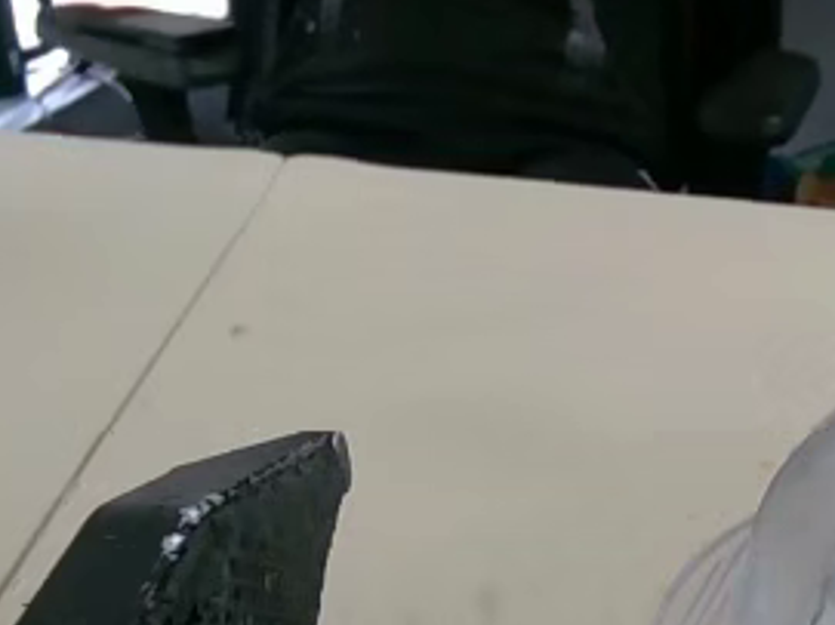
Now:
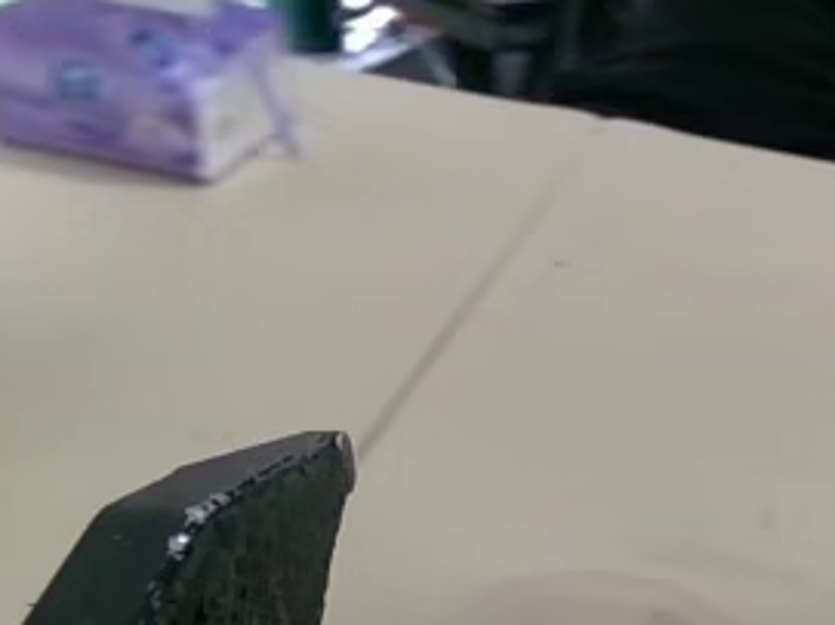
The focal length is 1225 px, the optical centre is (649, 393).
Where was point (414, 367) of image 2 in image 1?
[63, 479]
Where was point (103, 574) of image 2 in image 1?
on the gripper
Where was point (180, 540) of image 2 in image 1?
on the gripper
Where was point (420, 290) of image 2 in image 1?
[70, 383]
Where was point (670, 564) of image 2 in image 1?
out of view
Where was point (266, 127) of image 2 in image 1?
out of view
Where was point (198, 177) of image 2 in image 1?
out of view
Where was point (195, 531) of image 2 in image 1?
on the gripper
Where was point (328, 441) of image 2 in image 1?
on the gripper
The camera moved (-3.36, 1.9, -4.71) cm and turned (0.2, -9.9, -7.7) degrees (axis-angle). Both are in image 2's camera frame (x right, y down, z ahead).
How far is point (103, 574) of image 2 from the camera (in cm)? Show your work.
Match in image 1: it moves with the camera, so can't triangulate
Estimated depth ≈ 7.0 cm
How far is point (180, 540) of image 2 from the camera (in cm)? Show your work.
Match in image 1: it moves with the camera, so can't triangulate
Estimated depth ≈ 7.2 cm
